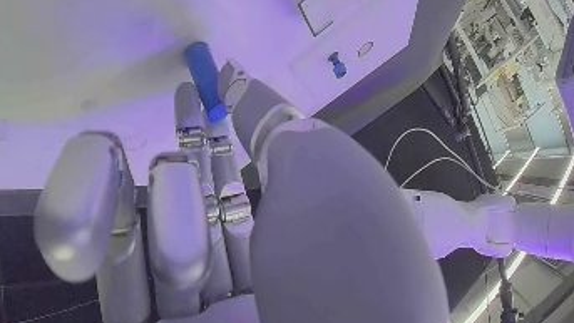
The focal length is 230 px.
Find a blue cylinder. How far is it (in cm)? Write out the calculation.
Position in the image: (198, 57)
Edges: (193, 44), (222, 118)
Apparent size = √((222 − 193)² + (118 − 44)²) = 79 px
Real size ≈ 4.3 cm
Distance = focal length × real size ÷ apparent size = 230 × 4.3 ÷ 79 = 12.5 cm
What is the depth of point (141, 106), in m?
0.162
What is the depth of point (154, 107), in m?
0.173
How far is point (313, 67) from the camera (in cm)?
23.7
